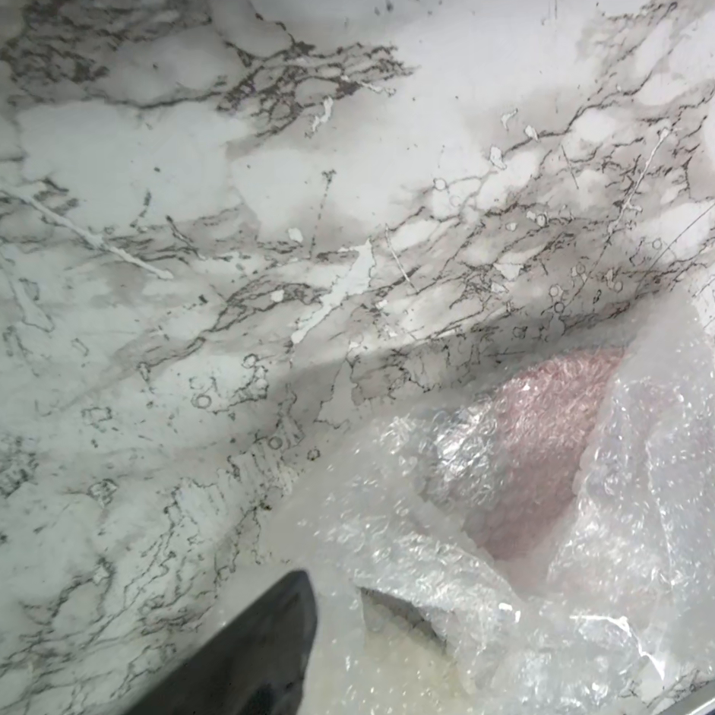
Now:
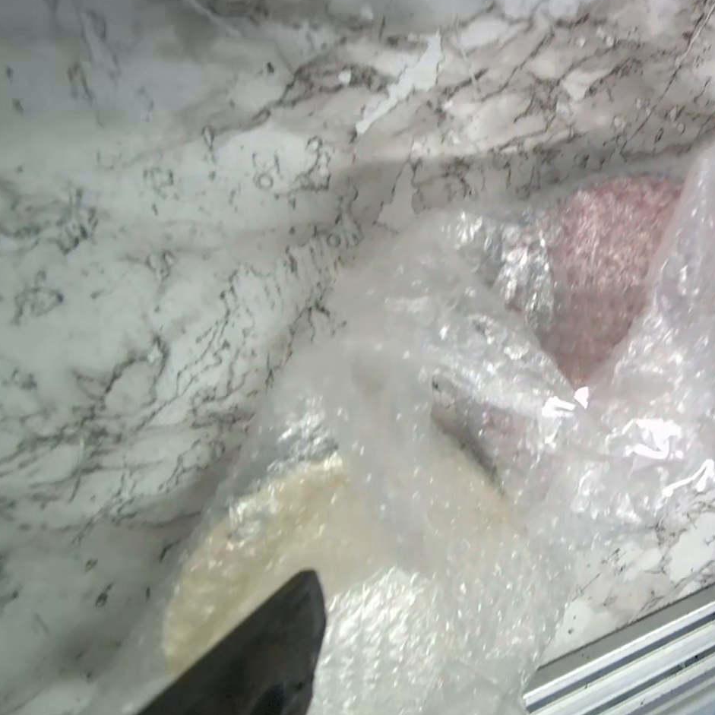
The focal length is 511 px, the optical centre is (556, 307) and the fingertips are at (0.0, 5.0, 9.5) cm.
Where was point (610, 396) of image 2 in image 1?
[547, 591]
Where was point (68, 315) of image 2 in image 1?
[11, 552]
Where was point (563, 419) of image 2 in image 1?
[502, 613]
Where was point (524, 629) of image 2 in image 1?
out of view
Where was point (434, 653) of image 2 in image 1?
out of view
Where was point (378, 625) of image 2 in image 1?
out of view
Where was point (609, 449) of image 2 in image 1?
[549, 643]
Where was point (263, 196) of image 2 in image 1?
[202, 414]
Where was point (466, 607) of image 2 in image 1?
out of view
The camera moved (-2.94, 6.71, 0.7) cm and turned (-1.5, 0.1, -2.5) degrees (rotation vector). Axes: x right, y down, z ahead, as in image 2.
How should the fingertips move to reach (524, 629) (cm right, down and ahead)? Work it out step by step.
In image 1: out of view, so can't triangulate
Estimated depth ≈ 23.0 cm
Right of the camera ≈ -1.4 cm
Down from the camera ≈ 13.6 cm
Offset = (right, down, depth) − fingertips = (-1.4, 13.6, 23.0) − (0.0, 5.0, 9.5) = (-1.4, 8.6, 13.5) cm
Would the fingertips close on that exact spot? no
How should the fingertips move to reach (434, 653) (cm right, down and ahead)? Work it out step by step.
In image 1: out of view, so can't triangulate
Estimated depth ≈ 20.8 cm
Right of the camera ≈ -5.0 cm
Down from the camera ≈ 13.2 cm
Offset = (right, down, depth) − fingertips = (-5.0, 13.2, 20.8) − (0.0, 5.0, 9.5) = (-5.0, 8.2, 11.3) cm
Would the fingertips close on that exact spot? no
